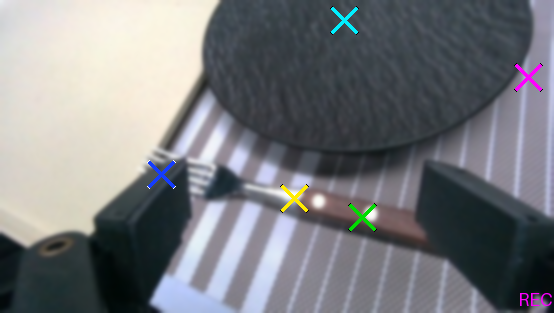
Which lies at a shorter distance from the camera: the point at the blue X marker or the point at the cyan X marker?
the point at the blue X marker
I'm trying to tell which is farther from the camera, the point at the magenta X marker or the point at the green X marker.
the point at the magenta X marker
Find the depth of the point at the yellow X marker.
16.2 cm
